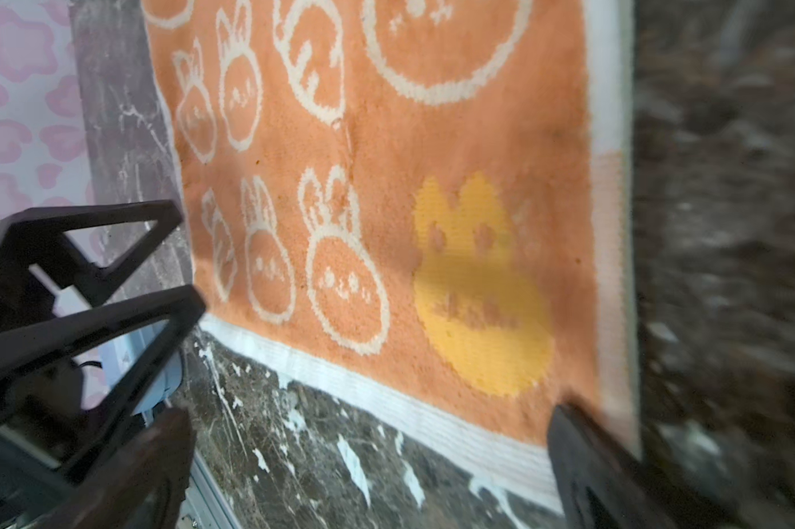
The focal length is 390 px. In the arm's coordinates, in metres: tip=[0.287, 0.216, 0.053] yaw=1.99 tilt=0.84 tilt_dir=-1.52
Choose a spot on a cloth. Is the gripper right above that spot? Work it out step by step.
Cloth: at (385, 15)
Going straight down, the gripper lands at: (450, 364)
Error right in the picture ≈ -0.025 m
Error up in the picture ≈ 0.099 m
Picture right, in the arm's axes = (cos(yaw), sin(yaw)) = (cos(1.99), sin(1.99)) = (-0.407, 0.913)
Picture up, in the arm's axes = (-sin(yaw), cos(yaw)) = (-0.913, -0.407)
Move = error right × picture right + error up × picture up = -0.025 × (-0.407, 0.913) + 0.099 × (-0.913, -0.407) = (-0.080, -0.063) m
New position = tip + move = (0.287, 0.216) + (-0.080, -0.063) = (0.207, 0.153) m
Length of the move = √((-0.080)² + (-0.063)²) = 0.102 m
Lined up (within 0.02 m)? 0.102 ≥ 0.02, so no
